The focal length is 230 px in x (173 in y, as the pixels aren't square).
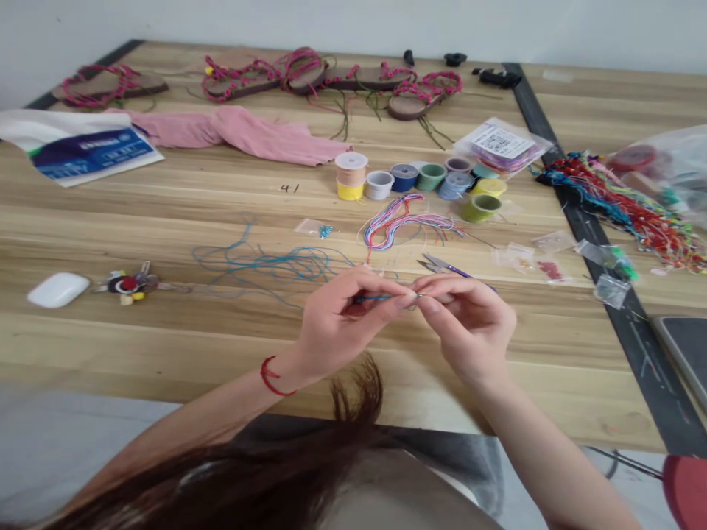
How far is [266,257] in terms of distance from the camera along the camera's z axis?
0.349 meters

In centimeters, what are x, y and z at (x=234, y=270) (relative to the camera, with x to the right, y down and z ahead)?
(-17.9, 1.1, 34.0)

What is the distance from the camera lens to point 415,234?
0.379m

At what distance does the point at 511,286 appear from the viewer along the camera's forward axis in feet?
1.104

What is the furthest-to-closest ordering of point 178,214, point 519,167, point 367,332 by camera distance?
point 178,214 > point 519,167 > point 367,332

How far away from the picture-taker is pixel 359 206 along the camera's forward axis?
406 millimetres

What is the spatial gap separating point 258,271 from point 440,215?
1.062 ft

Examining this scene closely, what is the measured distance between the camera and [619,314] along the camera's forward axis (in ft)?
1.073

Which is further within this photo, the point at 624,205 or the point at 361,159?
the point at 624,205

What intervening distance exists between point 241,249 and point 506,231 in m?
0.433

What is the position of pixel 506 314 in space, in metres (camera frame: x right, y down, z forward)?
(0.114, 0.049, 0.173)

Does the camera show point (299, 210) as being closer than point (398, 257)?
No

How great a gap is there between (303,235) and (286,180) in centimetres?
17.1

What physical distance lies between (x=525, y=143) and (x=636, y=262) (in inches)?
11.98

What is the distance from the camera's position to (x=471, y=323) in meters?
0.195

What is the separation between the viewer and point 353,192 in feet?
1.314

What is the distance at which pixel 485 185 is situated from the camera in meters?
0.390

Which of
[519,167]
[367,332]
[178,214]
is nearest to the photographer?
[367,332]

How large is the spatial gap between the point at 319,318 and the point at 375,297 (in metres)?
0.047

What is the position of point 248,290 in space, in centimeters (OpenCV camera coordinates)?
(-15.1, 4.9, 32.4)

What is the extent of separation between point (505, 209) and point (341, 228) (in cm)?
29.6

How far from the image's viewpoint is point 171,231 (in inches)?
14.45

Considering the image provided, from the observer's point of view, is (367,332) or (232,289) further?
(232,289)
